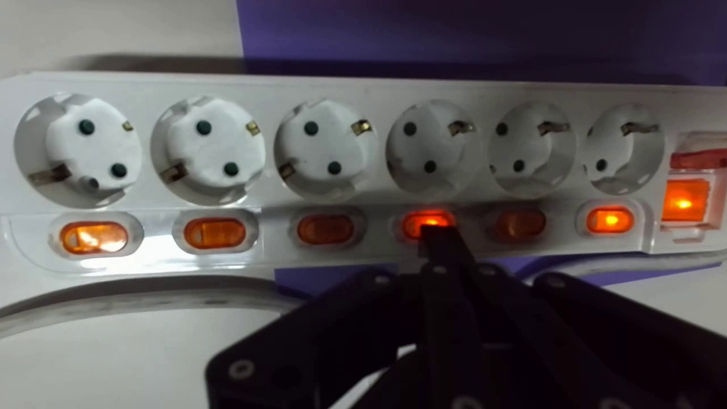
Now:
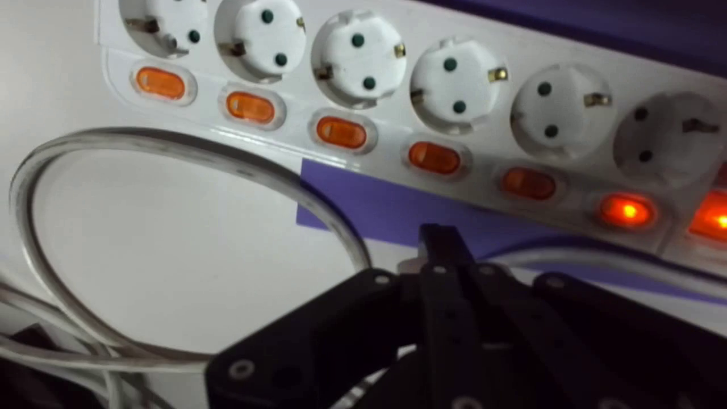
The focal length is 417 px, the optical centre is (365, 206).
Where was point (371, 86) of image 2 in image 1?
[338, 171]
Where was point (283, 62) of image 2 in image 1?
[234, 172]
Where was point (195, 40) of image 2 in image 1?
[121, 174]
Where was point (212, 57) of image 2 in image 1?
[155, 188]
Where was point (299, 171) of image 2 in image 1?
[277, 282]
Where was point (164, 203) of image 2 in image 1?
[116, 368]
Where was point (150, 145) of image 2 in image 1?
[85, 309]
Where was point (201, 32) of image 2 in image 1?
[127, 164]
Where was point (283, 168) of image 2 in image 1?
[254, 281]
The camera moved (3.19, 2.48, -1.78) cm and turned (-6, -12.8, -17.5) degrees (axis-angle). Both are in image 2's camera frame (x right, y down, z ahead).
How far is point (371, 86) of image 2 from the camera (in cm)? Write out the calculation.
In image 1: (338, 171)
Lens distortion: small
Corrected for the turn = (338, 171) rotated by (6, 12.8, 17.5) degrees = (450, 134)
Shift in x = 450 - 371 = 79 px
Pixels from centre = 450 - 365 = 85 px
Depth = (focal length * move right - pixels from centre * move ahead) / shift = (417 * 3.19 - 85 * (-1.78)) / 79 = (1330.23 - (-151.3)) / 79 = 1481.53 / 79 = 18.8 cm
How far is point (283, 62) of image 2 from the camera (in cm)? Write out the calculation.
In image 1: (234, 172)
Lens distortion: small
Corrected for the turn = (234, 172) rotated by (6, 12.8, 17.5) degrees = (351, 107)
Shift in x = 351 - 283 = 68 px
Pixels from centre = 351 - 365 = -14 px
Depth = (focal length * move right - pixels from centre * move ahead) / shift = (417 * 3.19 - (-14) * (-1.78)) / 68 = (1330.23 - 24.92) / 68 = 1305.31 / 68 = 19.2 cm
